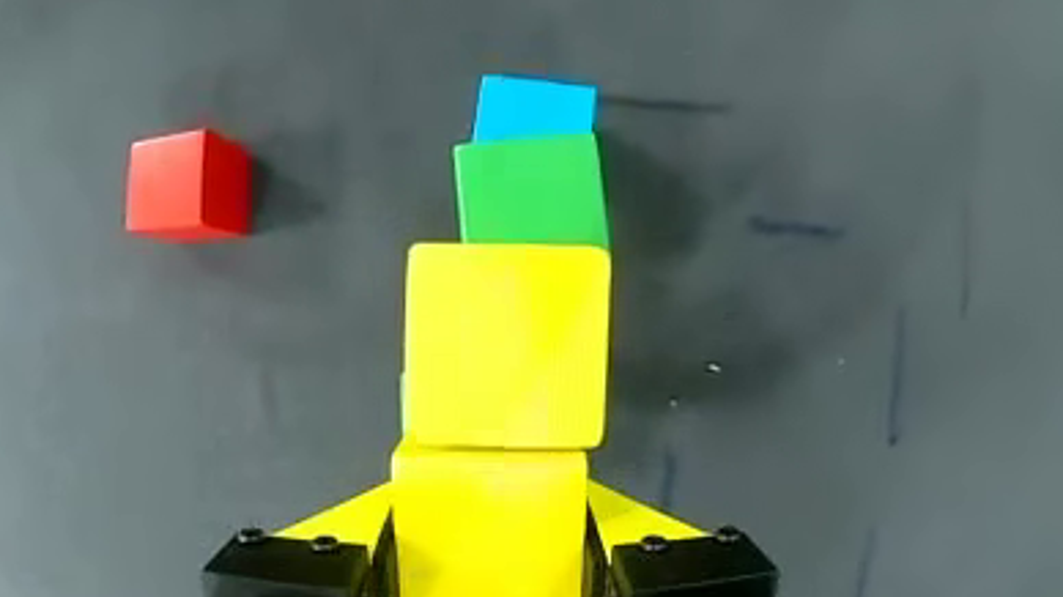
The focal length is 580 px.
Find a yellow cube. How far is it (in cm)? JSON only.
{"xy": [508, 319], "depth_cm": 8.4}
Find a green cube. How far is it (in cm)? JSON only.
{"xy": [527, 190], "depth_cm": 11.3}
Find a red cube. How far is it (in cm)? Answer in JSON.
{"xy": [193, 182], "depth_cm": 14.9}
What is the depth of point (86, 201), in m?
0.184
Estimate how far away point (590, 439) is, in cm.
8.3
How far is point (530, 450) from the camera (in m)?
0.084
